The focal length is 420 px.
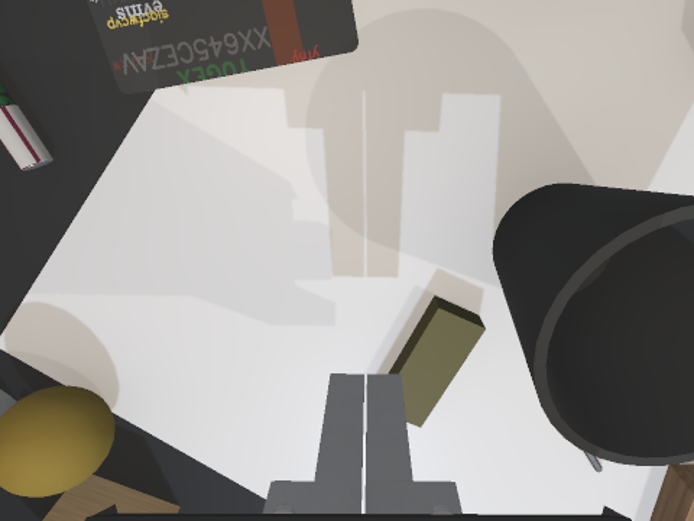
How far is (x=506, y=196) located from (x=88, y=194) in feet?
0.533

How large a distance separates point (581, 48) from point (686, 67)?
39 mm

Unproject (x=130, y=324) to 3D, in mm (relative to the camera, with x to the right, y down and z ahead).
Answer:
(-93, 28, 192)

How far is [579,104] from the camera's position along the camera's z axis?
0.487 feet

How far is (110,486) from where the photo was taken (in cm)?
22.4

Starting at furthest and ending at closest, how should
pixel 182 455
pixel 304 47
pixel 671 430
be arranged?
1. pixel 182 455
2. pixel 304 47
3. pixel 671 430

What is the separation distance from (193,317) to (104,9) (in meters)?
0.116

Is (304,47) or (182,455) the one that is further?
(182,455)

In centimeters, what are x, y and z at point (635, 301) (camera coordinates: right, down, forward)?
(10.6, 1.5, 14.8)

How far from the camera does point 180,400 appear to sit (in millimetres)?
205

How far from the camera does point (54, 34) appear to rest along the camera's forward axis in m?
0.153

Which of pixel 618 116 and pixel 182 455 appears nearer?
pixel 618 116

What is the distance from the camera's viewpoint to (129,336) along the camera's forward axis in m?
0.194

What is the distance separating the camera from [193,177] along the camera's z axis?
16.7 centimetres

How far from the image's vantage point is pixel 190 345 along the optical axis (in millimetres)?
194

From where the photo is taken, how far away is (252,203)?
0.169 meters

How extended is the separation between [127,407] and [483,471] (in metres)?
0.177
